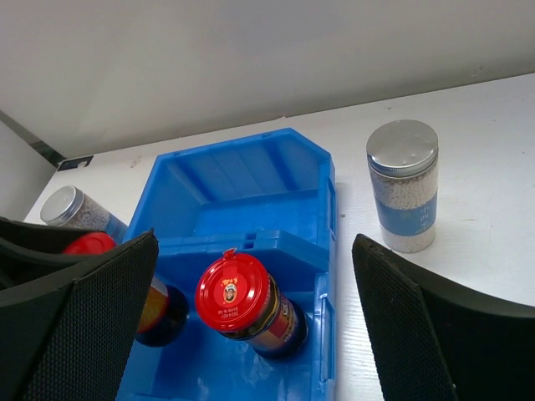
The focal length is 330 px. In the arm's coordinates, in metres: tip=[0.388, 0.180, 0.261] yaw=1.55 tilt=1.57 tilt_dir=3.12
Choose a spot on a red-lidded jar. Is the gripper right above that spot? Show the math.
Red-lidded jar: at (240, 301)
Going straight down, the gripper lands at: (352, 365)
Error right in the image: about -0.058 m
Error up in the image: about 0.022 m
Image right, in the arm's axes = (cos(yaw), sin(yaw)) = (cos(1.55), sin(1.55)) = (0.021, 1.000)
Image up, in the arm's axes = (-sin(yaw), cos(yaw)) = (-1.000, 0.021)
Move = error right * image right + error up * image up = -0.058 * (0.021, 1.000) + 0.022 * (-1.000, 0.021) = (-0.023, -0.058) m
New position = tip + move = (0.388, 0.180) + (-0.023, -0.058) = (0.365, 0.122) m
Distance to move = sqrt((-0.023)^2 + (-0.058)^2) = 0.062 m
Lined up (within 0.02 m)? 0.062 >= 0.02, so no
